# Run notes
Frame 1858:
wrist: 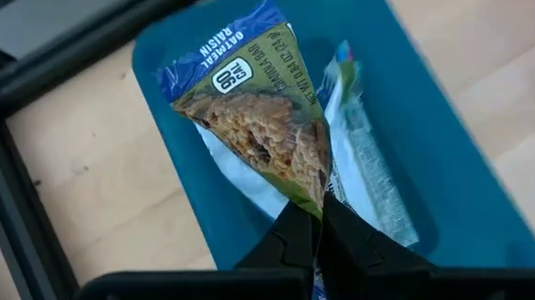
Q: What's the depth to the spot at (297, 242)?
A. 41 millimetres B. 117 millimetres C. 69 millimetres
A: C
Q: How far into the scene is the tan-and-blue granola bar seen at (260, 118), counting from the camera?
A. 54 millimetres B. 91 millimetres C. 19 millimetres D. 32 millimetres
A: B
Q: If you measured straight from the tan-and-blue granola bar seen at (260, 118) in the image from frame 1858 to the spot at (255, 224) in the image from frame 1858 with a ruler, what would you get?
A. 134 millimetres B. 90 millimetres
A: B
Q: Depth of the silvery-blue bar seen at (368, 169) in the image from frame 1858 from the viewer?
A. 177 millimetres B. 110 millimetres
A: A
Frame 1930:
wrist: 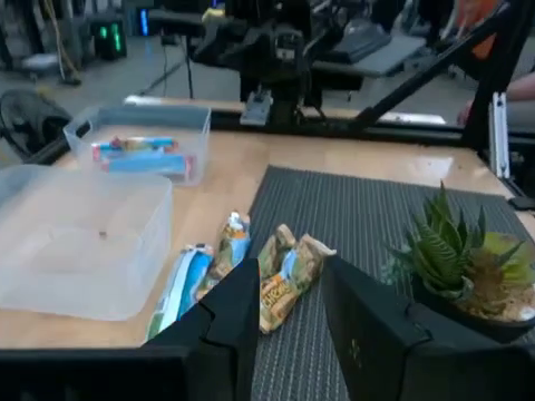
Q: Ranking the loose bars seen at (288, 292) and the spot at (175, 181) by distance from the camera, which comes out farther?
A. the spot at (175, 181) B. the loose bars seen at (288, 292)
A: A
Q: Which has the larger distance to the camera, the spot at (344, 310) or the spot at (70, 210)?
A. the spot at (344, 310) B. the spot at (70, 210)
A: B
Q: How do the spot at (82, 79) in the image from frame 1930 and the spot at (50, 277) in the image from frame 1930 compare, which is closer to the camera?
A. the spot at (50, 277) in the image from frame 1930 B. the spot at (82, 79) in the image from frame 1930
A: A
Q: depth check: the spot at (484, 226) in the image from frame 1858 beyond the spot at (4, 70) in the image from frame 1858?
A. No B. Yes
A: A
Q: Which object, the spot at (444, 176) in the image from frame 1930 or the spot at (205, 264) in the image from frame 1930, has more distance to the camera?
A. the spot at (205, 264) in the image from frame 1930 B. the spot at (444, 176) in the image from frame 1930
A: B
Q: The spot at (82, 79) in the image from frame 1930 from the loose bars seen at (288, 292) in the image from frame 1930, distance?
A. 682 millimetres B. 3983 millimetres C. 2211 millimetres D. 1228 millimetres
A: B
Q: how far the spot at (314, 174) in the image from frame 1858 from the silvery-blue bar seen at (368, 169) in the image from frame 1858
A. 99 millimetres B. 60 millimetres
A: A
